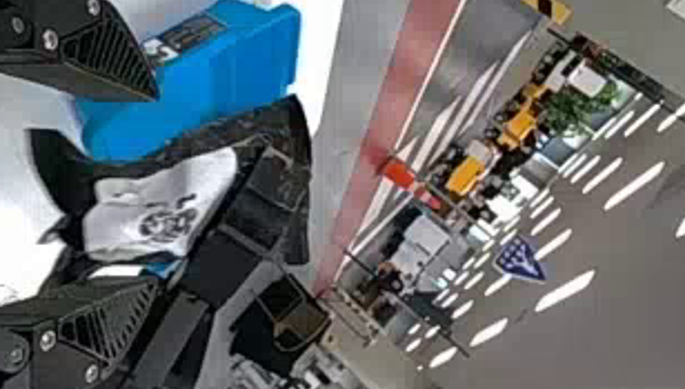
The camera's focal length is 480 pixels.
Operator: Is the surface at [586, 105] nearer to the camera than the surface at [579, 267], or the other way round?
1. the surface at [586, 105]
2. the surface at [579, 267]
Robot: 2.
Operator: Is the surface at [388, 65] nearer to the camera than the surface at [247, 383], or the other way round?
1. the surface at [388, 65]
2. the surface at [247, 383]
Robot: 1.
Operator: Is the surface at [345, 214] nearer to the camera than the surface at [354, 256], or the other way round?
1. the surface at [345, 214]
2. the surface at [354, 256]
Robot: 1.
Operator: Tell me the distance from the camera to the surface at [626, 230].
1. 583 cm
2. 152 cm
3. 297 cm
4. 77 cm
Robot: 1.
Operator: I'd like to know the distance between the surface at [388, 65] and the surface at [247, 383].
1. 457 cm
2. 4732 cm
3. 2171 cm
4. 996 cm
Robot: 1.
